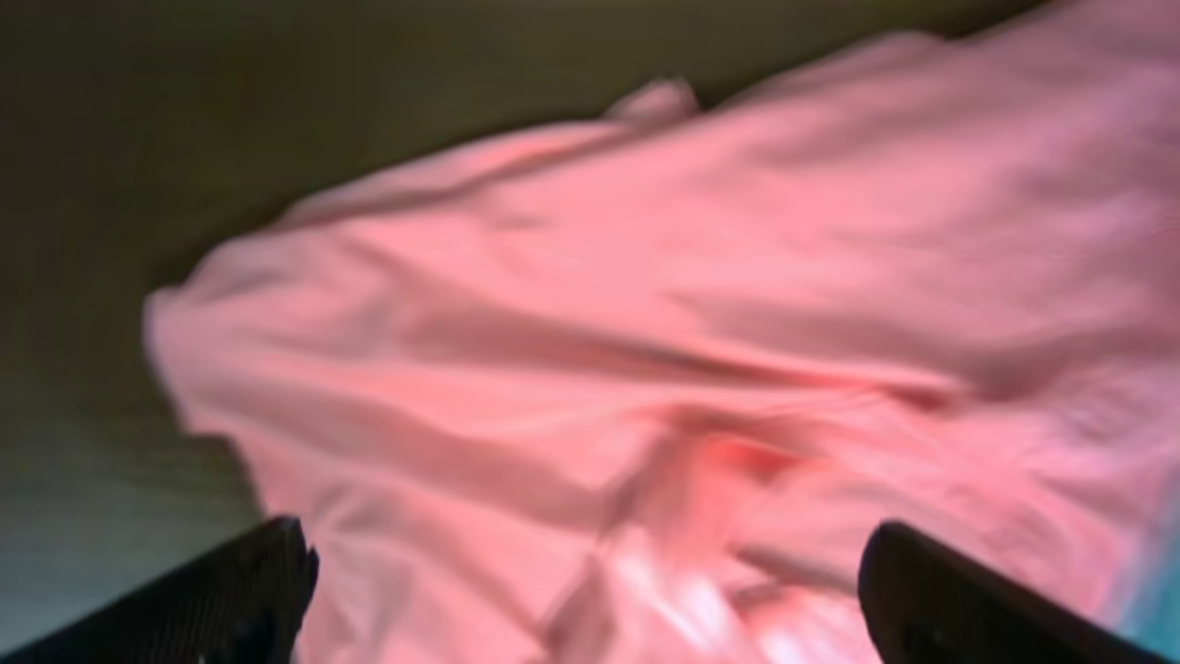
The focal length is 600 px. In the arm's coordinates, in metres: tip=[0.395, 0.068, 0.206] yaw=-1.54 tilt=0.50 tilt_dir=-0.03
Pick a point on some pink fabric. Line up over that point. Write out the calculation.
Pink fabric: at (660, 340)
Spot straight below the gripper: (573, 425)
Offset right in the image ≈ 0.046 m
Offset up in the image ≈ 0.046 m
Image right, in the arm's axes = (cos(yaw), sin(yaw)) = (cos(-1.54), sin(-1.54)) = (0.031, -1.000)
Image up, in the arm's axes = (-sin(yaw), cos(yaw)) = (1.000, 0.031)
Move = offset right × image right + offset up × image up = 0.046 × (0.031, -1.000) + 0.046 × (1.000, 0.031) = (0.047, -0.045) m
Goal = tip + move = (0.395, 0.068) + (0.047, -0.045) = (0.442, 0.023) m
Length of the move = √(0.047² + (-0.045)²) = 0.065 m
Lined up before moving (within 0.02 m)? 0.065 ≥ 0.02, so no
